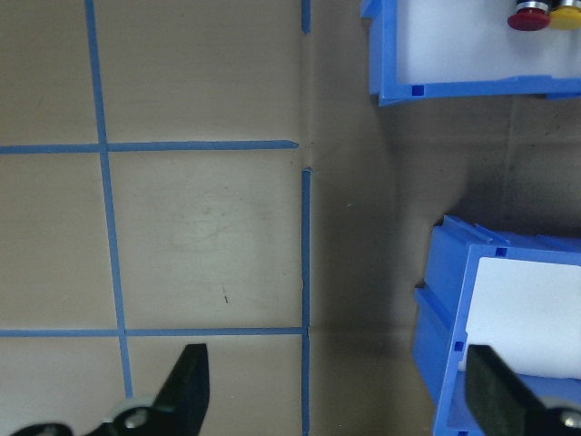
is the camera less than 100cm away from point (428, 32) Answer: Yes.
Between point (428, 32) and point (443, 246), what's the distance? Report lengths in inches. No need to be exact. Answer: 9in.
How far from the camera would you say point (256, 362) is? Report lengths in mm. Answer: 559mm.
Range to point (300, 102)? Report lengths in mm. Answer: 489mm.
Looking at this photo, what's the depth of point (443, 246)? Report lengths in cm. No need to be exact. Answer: 48cm.
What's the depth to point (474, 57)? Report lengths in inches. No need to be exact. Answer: 18in.
